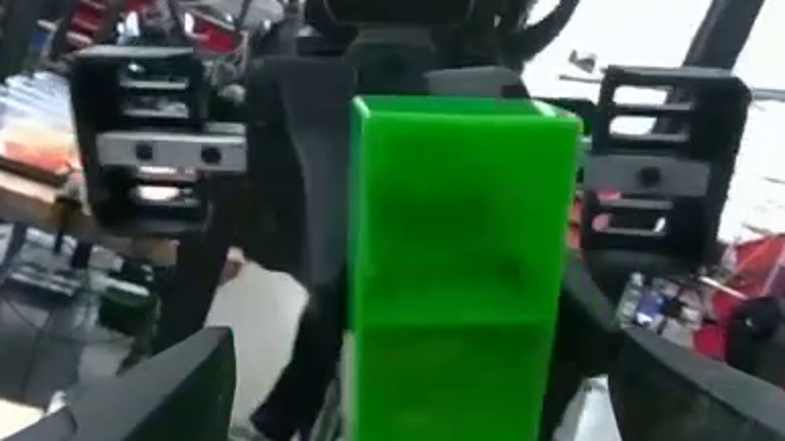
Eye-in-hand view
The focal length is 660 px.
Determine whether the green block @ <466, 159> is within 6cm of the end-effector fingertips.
Yes
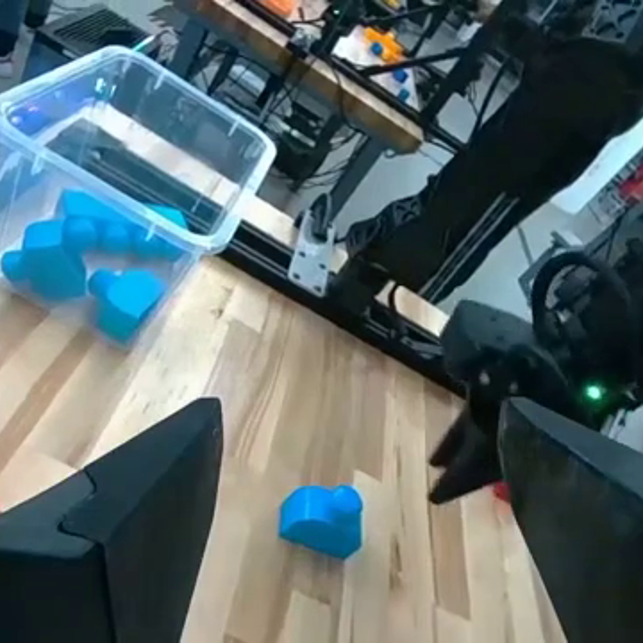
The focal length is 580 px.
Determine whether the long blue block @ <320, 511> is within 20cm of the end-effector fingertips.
No
